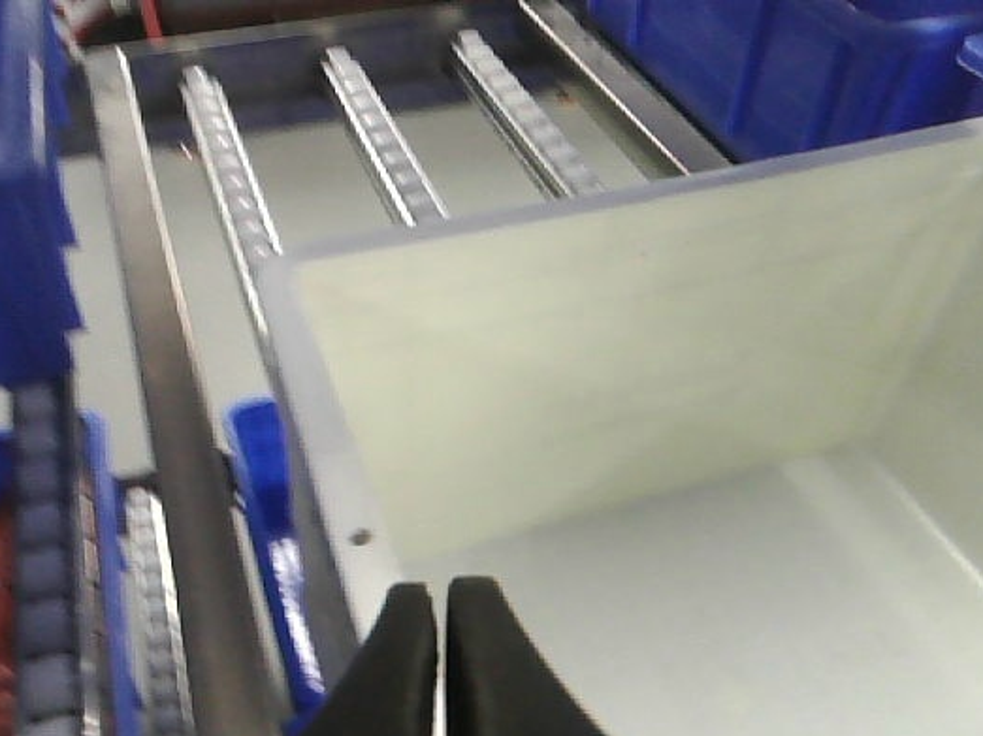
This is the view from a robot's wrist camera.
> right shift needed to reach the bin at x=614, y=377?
Yes.
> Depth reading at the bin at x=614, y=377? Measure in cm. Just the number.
46.4
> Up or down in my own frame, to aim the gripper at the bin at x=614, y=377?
down
